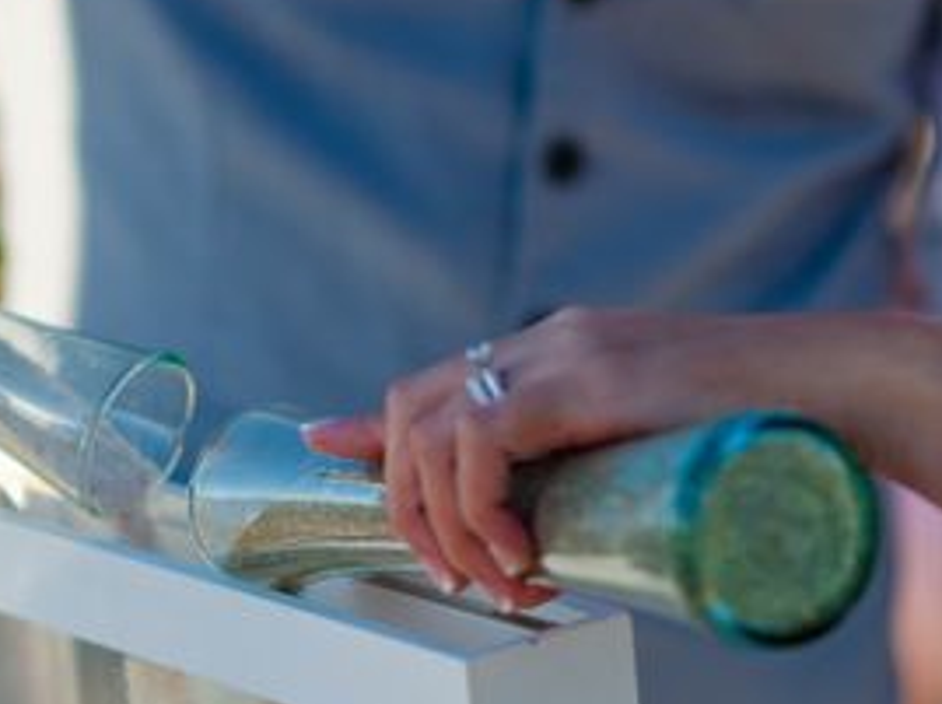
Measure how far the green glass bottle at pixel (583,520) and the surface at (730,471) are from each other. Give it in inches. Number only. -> 2
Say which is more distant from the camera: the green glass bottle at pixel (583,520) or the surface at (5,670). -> surface at (5,670)
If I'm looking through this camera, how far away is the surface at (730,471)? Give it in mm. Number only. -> 1163
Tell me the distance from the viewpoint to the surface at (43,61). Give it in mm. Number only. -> 1820
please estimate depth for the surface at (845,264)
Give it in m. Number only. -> 1.88
